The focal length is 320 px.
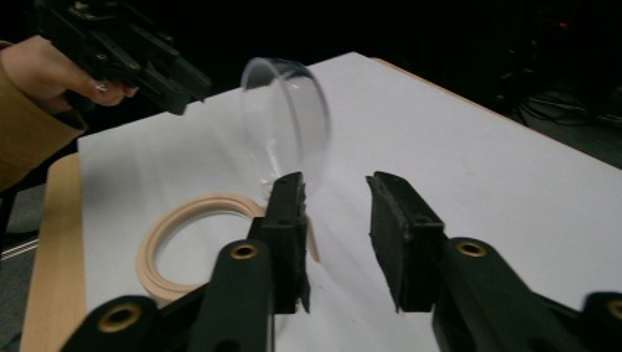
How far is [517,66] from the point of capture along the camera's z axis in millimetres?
1519

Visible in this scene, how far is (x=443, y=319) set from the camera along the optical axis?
0.070m

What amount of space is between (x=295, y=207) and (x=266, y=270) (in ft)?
0.072

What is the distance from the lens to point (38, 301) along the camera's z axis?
0.283 meters

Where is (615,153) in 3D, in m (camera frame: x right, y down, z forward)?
(1.269, -0.093, 1.319)

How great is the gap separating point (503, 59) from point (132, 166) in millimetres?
1634

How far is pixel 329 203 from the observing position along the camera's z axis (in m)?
0.329

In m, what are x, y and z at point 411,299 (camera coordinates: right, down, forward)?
(0.024, 0.030, 0.076)

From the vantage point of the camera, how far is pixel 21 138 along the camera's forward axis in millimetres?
298

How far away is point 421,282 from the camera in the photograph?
0.243ft

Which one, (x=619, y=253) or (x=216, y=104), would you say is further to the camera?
(x=216, y=104)

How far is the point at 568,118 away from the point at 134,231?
6.196ft

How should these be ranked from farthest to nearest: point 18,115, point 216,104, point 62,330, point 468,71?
point 468,71 → point 216,104 → point 18,115 → point 62,330

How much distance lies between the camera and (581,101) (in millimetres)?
1545

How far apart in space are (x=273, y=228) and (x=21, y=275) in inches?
49.10

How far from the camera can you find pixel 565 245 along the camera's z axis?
0.272 m

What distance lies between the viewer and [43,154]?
0.322 metres

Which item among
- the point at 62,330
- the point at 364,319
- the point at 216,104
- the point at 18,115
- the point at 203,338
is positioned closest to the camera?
the point at 203,338

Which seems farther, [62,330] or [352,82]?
[352,82]

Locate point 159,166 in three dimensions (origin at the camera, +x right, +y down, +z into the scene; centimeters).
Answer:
(-19.0, -1.2, 39.9)

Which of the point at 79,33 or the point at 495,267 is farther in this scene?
the point at 79,33

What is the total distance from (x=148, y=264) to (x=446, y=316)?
0.537ft

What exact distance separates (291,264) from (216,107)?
466 millimetres
